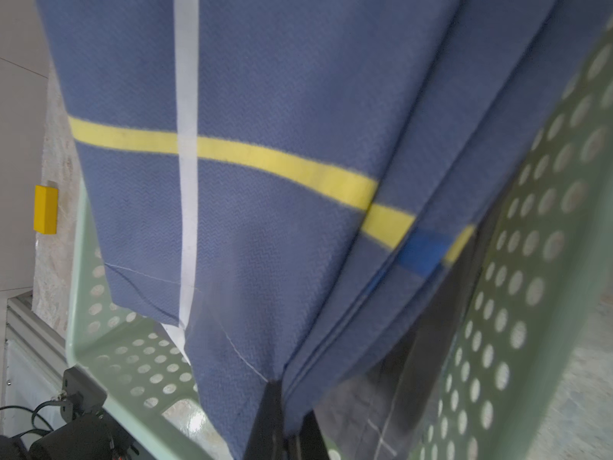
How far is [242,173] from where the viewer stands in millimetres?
89

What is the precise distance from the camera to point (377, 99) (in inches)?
2.56

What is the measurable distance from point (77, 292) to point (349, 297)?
212 millimetres

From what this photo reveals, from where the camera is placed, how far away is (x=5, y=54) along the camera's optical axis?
1.145 feet

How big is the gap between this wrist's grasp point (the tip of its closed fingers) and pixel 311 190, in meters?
0.07

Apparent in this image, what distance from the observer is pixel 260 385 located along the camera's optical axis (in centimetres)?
10.0

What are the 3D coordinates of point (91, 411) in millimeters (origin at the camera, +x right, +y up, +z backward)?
(-260, -204, -284)

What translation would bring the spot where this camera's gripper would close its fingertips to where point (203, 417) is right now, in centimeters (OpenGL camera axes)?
(-6.5, -6.9, -7.8)

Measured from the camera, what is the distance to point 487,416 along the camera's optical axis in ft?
0.31

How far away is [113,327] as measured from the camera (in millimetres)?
211

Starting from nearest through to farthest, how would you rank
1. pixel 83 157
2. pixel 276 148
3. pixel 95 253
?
pixel 276 148
pixel 83 157
pixel 95 253

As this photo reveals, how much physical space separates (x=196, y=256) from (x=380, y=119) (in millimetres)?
89

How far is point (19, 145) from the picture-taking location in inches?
14.91

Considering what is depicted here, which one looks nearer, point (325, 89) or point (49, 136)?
point (325, 89)

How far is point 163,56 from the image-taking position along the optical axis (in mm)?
80

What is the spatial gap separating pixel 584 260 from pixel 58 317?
0.53 meters

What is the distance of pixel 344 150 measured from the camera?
0.07 meters

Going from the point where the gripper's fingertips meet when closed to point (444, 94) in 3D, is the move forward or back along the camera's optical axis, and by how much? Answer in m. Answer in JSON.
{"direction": "back", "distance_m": 0.031}

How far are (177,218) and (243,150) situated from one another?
1.79 inches

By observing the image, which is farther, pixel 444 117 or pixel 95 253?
pixel 95 253

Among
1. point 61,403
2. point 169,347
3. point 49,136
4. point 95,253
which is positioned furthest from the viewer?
point 49,136

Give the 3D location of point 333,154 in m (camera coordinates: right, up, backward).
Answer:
(0.007, 0.019, -0.073)

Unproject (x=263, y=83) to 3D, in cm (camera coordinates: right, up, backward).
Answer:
(-1.3, 4.0, -7.5)

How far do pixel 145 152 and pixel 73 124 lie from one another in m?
0.03

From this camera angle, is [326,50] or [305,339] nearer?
[326,50]

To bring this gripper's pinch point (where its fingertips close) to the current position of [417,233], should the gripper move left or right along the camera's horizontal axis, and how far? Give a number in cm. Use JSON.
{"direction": "right", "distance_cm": 3.9}

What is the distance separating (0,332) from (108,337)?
44.0 cm
